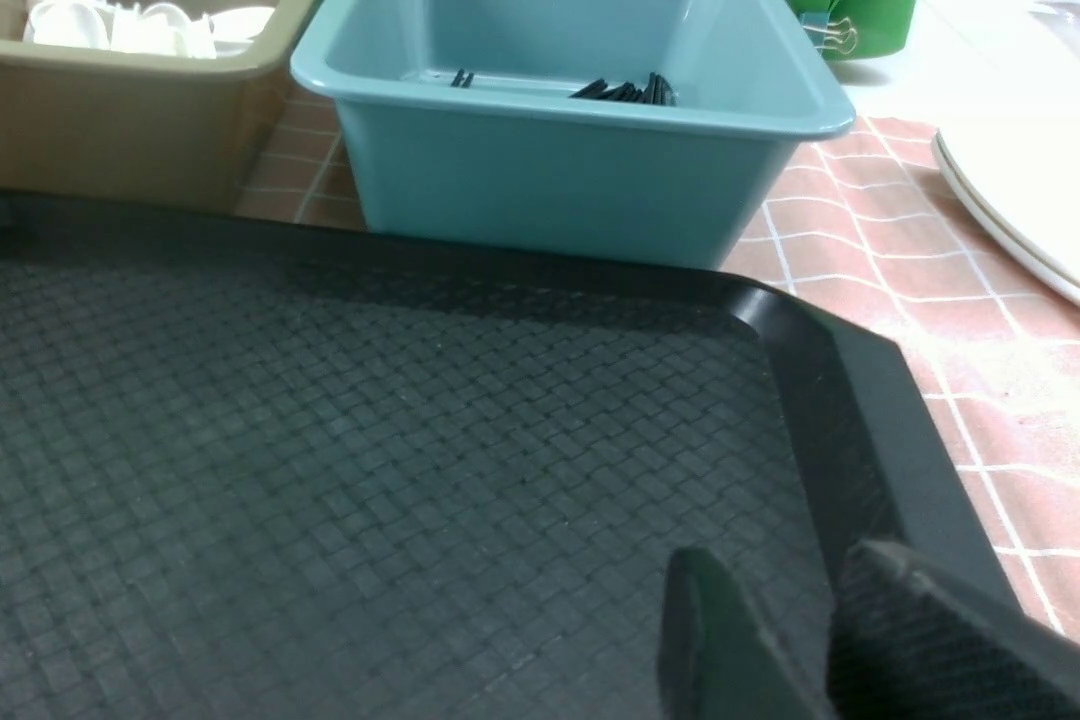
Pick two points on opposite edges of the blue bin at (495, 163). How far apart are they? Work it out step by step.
True size ≈ 19.2 cm
Opposite edges: (344, 134), (841, 134)
Size in pixels = 841 - 344 = 497 px
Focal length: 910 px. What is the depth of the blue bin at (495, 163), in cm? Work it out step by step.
Distance = focal length × true size / size in pixels = 910 × 19.2 / 497 = 35.2 cm
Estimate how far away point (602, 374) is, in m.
0.355
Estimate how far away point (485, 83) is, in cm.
59.4
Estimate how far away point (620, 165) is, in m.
0.360
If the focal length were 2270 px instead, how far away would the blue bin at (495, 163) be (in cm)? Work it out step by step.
Distance = focal length × true size / size in pixels = 2270 × 19.2 / 497 = 87.7 cm
